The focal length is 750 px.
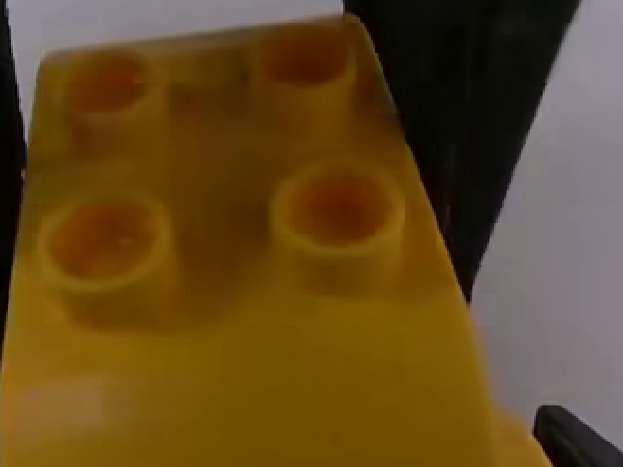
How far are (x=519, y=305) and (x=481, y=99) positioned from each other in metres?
0.06

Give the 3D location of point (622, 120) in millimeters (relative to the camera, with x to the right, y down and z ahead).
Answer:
(58, -21, 140)

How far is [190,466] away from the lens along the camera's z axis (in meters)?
0.05

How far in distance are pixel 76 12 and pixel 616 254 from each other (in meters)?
0.13

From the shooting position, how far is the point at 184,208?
5.6cm

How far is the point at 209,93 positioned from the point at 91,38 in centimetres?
11.0

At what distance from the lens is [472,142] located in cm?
6.2

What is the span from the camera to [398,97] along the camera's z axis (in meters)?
0.07

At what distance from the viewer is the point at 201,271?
5.3cm

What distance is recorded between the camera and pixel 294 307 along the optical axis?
2.03 inches

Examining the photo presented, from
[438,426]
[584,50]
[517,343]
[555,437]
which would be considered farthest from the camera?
[584,50]

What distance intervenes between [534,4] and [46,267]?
0.04m

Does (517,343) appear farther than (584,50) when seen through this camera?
No

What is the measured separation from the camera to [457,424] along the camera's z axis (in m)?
0.05

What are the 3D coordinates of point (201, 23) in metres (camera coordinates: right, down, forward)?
(-0.025, -0.047, 0.162)

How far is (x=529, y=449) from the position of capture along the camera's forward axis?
0.238 ft

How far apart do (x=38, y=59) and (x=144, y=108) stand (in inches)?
4.30

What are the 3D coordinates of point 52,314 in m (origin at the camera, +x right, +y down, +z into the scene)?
(-0.018, 0.006, 0.053)

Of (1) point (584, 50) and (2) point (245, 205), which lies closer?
(2) point (245, 205)

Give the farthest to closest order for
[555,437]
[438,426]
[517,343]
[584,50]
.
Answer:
[584,50] > [517,343] > [555,437] > [438,426]

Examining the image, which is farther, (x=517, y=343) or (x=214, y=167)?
(x=517, y=343)

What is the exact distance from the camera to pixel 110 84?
0.212ft

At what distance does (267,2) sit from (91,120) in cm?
11.5
